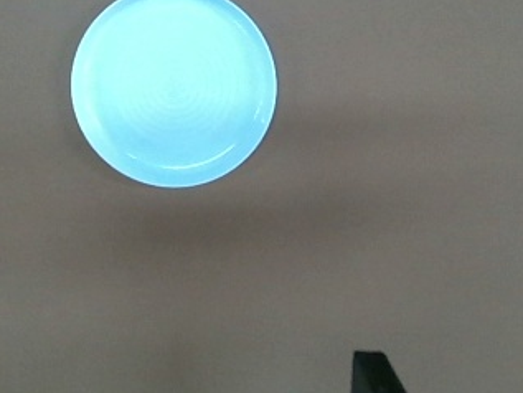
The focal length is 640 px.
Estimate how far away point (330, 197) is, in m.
0.620
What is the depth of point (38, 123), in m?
0.596
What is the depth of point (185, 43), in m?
0.578
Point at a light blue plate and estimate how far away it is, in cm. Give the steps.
Location: (174, 68)
Opposite edges: (71, 86), (276, 86)
Size in the image = 276 - 71 = 205 px
Physical size ≈ 18.4 cm
Depth = focal length × physical size / size in the image = 640 × 18.4 / 205 = 57.4 cm
